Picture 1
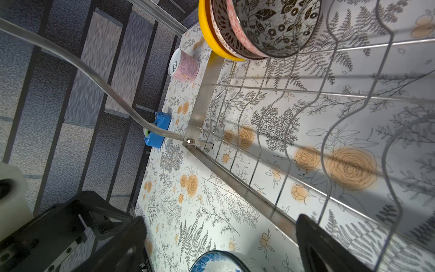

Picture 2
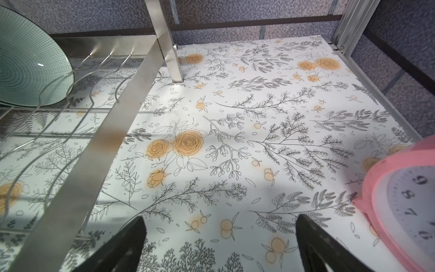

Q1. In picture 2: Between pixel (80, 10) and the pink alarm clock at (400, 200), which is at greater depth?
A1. pixel (80, 10)

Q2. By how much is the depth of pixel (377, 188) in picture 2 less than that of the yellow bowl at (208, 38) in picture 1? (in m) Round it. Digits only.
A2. 0.09

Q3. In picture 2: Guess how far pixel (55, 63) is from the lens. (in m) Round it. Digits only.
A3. 0.23

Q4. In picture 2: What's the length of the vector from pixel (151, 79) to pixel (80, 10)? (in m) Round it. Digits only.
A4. 0.32

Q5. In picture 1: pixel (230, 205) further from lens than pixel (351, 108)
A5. Yes

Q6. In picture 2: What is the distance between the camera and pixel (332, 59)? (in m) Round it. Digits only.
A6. 0.29

